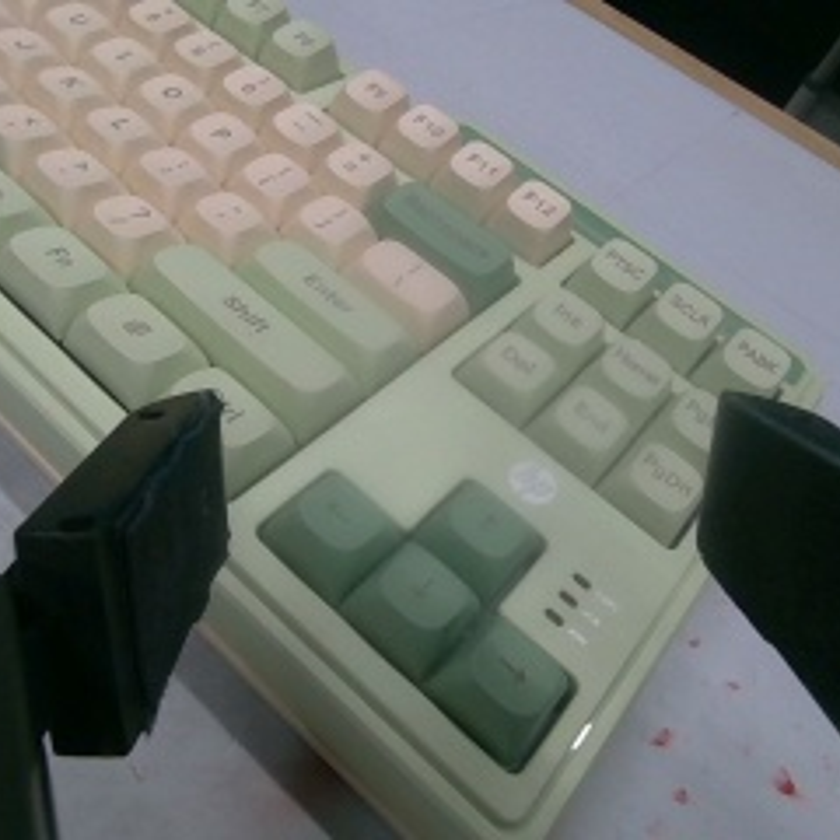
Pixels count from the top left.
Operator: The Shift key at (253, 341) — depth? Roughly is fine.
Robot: Looks like 15 centimetres.
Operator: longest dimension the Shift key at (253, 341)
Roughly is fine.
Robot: I'd say 5 centimetres.
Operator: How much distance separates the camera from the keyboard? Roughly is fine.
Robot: It's about 17 centimetres away.
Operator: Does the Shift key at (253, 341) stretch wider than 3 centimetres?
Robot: no
